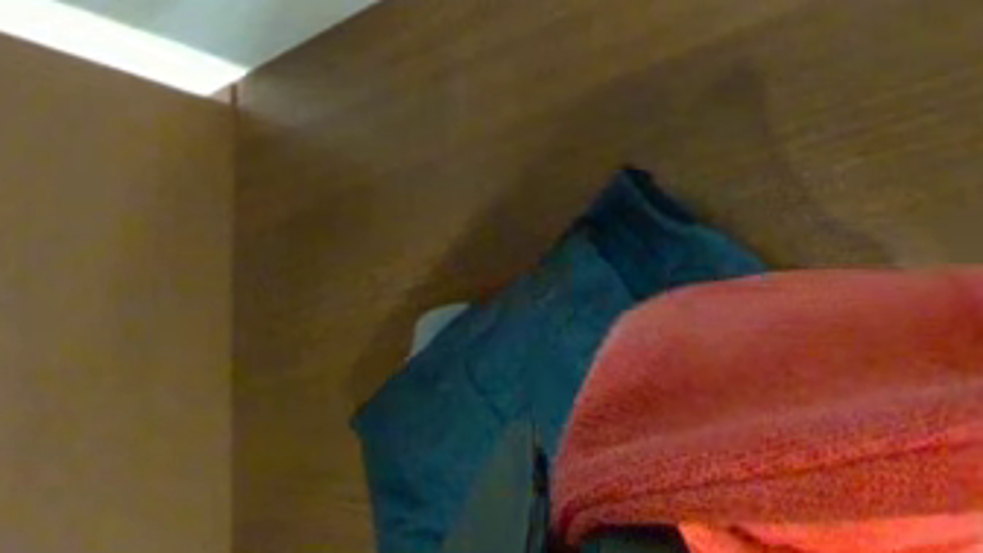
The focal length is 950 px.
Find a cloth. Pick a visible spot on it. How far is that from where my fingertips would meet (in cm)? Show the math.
Where the fingertips would meet: at (566, 473), depth ≈ 9.5 cm
Cloth: at (492, 378), depth ≈ 49.0 cm
Forward = object depth − fingertip depth = 49.0 − 9.5 = 39.5 cm
Right of the fingertips ≈ -4.2 cm
Down from the fingertips ≈ 9.1 cm
Straight-line distance = √(forward² + right² + down²) = √(39.5² + (-4.2)² + 9.1²) = 40.8 cm
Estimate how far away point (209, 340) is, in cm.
75.2
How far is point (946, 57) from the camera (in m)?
0.486
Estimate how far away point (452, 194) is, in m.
0.665
